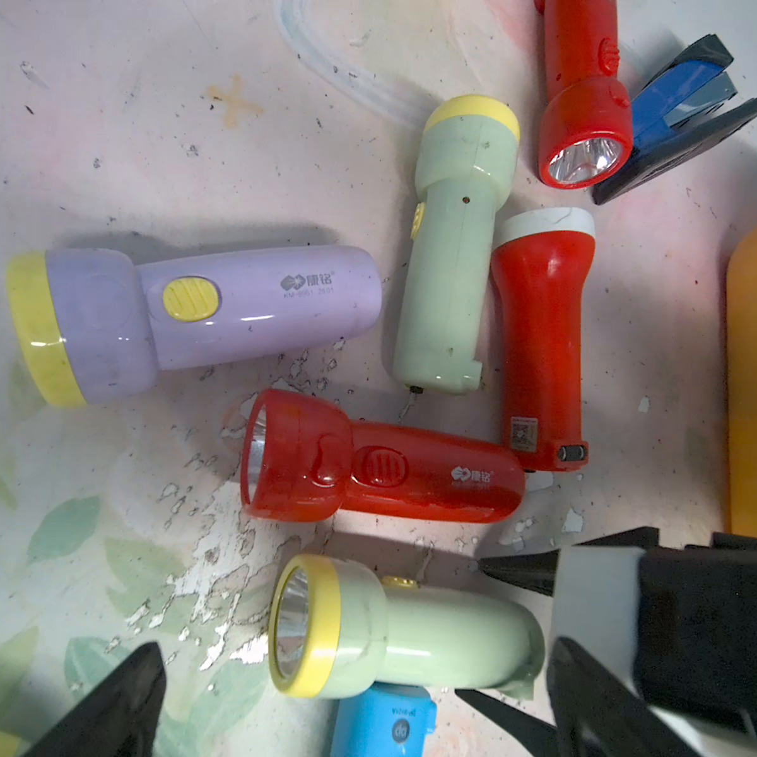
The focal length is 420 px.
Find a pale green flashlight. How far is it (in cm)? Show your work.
Position in the image: (472, 132)
Endpoints: (430, 387), (477, 95)
Size in the image = sqrt((477 - 430)**2 + (387 - 95)**2) = 296 px
Actual size ~ 12.2 cm
Depth = focal length * actual size / size in the image = 420 * 12.2 / 296 = 17.3 cm
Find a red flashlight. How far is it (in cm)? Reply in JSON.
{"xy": [585, 135], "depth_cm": 21.9}
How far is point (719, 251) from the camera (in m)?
0.32
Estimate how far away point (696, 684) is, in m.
0.13
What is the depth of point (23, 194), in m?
0.16
